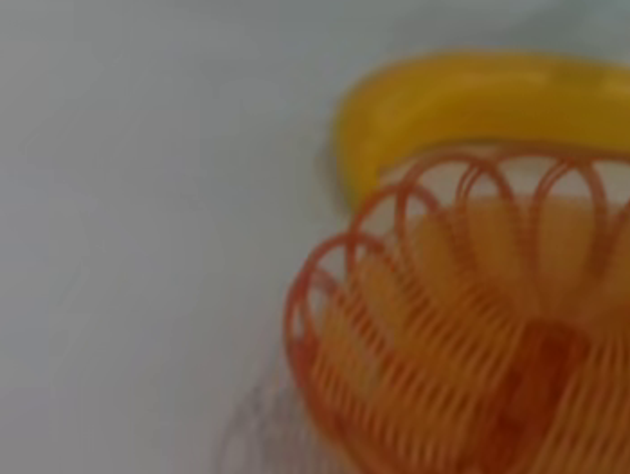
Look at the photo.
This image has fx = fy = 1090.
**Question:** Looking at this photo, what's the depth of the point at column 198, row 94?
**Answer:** 49.0 cm.

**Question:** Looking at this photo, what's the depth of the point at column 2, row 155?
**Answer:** 43.3 cm.

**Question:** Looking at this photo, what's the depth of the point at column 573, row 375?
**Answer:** 31.2 cm.

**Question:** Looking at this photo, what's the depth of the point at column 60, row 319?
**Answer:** 34.5 cm.

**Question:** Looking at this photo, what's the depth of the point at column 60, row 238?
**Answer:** 38.4 cm.

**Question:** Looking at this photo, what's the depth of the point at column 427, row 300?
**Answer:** 32.8 cm.

